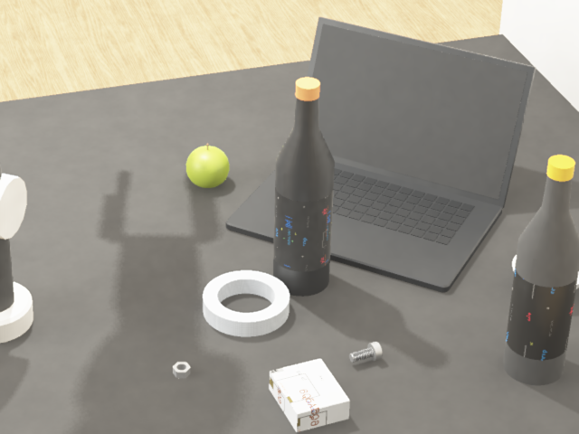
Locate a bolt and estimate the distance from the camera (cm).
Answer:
(368, 353), 195.8 cm

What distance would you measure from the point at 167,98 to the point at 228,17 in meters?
2.304

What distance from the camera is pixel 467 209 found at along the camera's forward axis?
224.5 centimetres

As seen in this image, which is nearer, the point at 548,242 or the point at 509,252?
the point at 548,242

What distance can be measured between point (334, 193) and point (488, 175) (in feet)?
0.737

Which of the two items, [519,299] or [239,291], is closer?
[519,299]

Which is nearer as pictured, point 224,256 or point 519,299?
point 519,299

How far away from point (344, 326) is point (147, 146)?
532mm

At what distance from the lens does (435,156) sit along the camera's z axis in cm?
228.3

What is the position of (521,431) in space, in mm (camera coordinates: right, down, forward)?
(276, 256, 1863)

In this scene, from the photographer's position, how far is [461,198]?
2.270 m

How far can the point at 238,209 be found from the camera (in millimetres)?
2232

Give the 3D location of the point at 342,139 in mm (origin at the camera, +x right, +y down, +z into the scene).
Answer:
(79, -116, 2337)

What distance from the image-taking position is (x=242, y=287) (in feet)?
6.815

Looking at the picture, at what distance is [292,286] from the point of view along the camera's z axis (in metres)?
2.073

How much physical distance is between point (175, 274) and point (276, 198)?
0.631 ft

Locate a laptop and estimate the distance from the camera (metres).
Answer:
[408, 151], 2.299 metres

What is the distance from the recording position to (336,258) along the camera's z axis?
2.144m

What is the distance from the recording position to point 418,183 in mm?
2299
